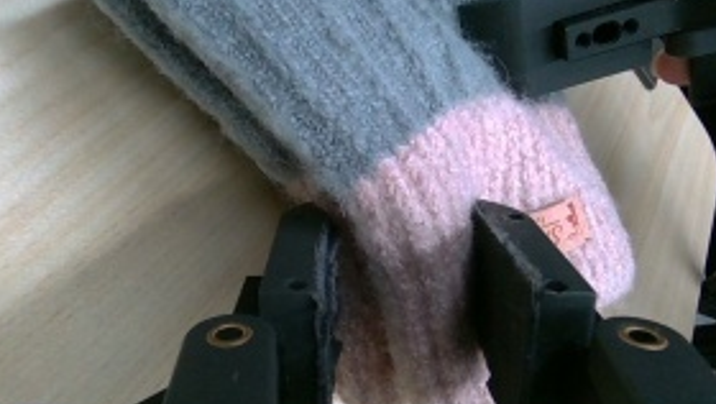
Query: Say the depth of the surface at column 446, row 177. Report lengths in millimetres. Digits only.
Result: 93
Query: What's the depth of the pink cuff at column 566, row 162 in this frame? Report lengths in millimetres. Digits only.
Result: 112
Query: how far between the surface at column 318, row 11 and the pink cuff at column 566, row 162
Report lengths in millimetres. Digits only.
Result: 58
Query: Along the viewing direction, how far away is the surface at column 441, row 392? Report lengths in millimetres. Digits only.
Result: 91
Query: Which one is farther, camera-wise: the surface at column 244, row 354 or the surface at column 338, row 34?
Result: surface at column 338, row 34
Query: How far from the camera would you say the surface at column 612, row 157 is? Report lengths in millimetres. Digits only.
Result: 237
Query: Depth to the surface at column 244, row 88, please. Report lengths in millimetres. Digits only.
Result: 85
